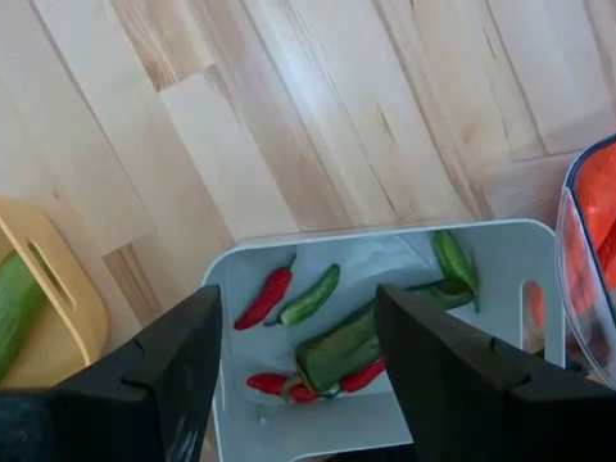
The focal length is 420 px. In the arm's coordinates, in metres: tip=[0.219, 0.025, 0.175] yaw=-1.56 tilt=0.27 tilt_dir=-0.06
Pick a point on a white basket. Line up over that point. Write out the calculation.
White basket: at (499, 275)
Spot straight below the gripper: (271, 236)
Offset right in the picture ≈ 0.146 m
Offset up in the picture ≈ -0.023 m
Picture right, in the arm's axes = (cos(yaw), sin(yaw)) = (cos(-1.56), sin(-1.56)) = (0.011, -1.000)
Picture up, in the arm's axes = (-sin(yaw), cos(yaw)) = (1.000, 0.011)
Move = offset right × picture right + offset up × picture up = 0.146 × (0.011, -1.000) + (-0.023) × (1.000, 0.011) = (-0.021, -0.146) m
New position = tip + move = (0.219, 0.025) + (-0.021, -0.146) = (0.198, -0.121) m
Distance to move = √((-0.021)² + (-0.146)²) = 0.148 m
Already lined up (within 0.02 m)? 0.148 ≥ 0.02, so no
